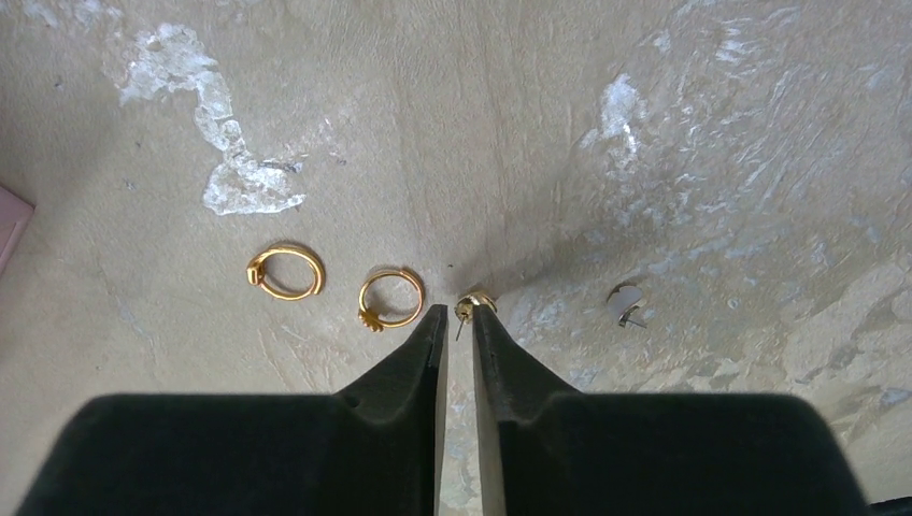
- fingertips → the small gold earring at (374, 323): 1.4 inches.
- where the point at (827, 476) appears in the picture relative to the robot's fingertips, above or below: Below.
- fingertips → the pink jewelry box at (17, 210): 5.9 inches.
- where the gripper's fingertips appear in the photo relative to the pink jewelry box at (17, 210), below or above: Below.
